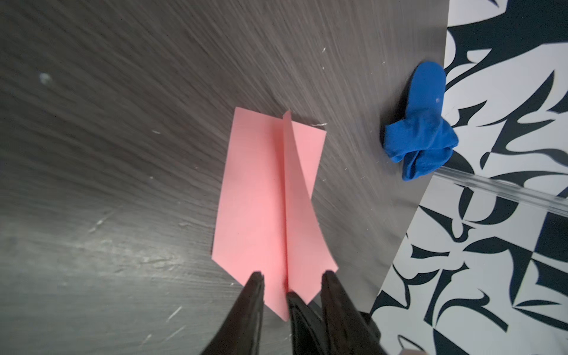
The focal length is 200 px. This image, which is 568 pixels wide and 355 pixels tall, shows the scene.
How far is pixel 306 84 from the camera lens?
158mm

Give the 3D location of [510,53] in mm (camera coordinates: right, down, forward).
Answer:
(422, -209, 378)

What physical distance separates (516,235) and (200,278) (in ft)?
2.96

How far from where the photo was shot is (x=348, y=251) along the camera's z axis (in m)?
0.34

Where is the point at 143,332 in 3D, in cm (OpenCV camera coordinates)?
(-9.2, 9.5, 12.4)

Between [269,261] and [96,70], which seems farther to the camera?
[269,261]

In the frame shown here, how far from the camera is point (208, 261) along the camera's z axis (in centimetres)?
14.2

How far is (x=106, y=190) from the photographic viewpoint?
9.1 cm

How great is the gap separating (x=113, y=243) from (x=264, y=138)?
3.96 inches

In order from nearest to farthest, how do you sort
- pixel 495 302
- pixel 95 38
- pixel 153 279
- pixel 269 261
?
pixel 95 38 < pixel 153 279 < pixel 269 261 < pixel 495 302

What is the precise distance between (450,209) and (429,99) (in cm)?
60.3

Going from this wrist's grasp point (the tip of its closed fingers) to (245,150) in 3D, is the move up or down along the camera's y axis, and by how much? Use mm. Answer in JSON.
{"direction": "up", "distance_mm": 64}

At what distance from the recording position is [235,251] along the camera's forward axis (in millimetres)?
158

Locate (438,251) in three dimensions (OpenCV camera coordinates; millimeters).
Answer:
(506, 260, 679)

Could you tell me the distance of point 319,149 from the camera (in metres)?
0.20

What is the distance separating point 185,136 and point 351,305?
107 mm

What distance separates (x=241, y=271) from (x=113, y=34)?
0.531 feet

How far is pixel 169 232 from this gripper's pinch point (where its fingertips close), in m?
0.08

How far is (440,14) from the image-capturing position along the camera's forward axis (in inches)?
12.57

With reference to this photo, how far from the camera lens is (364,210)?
337 mm

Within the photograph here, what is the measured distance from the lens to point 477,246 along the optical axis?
640mm

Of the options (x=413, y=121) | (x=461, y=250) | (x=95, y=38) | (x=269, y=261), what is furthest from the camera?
(x=461, y=250)

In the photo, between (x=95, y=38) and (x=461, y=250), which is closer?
(x=95, y=38)

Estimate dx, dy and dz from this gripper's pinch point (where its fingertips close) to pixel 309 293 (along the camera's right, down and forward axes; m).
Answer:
(0.020, 0.061, 0.099)

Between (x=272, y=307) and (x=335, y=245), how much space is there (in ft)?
0.39

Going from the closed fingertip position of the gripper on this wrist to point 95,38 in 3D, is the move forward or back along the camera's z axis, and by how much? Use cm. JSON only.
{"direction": "back", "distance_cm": 1.8}

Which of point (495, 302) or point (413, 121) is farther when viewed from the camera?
point (495, 302)
